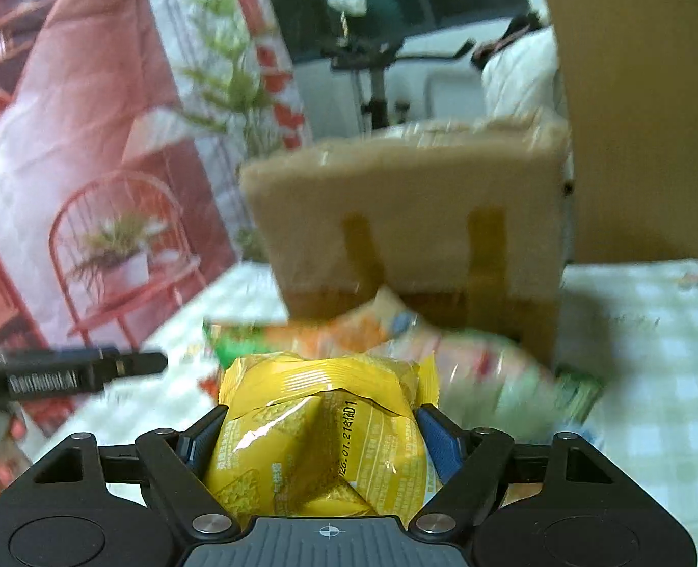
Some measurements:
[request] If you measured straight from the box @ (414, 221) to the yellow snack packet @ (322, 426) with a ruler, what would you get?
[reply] Approximately 22.6 cm.
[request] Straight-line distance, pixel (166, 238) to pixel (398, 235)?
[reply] Close to 91.1 cm.
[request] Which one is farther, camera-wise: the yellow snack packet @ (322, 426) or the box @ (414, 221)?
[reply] That's the box.
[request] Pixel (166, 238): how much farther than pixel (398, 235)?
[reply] Something like 70.4 cm.
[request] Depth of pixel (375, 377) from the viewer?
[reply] Roughly 11.5 cm.
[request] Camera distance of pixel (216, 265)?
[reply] 113.6 cm or so.
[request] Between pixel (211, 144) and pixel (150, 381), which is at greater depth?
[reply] The more distant is pixel (211, 144).
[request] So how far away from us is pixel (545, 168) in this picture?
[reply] Estimated at 23.2 cm.
